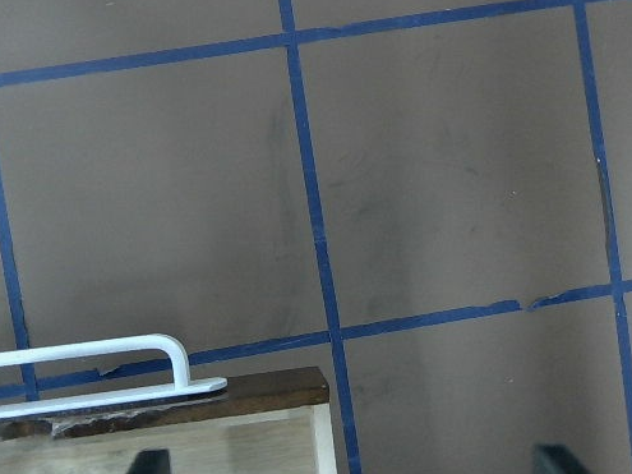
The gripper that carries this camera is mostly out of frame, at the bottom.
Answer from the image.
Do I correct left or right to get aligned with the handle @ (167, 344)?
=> left
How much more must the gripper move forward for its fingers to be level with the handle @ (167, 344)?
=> 16.8 centimeters
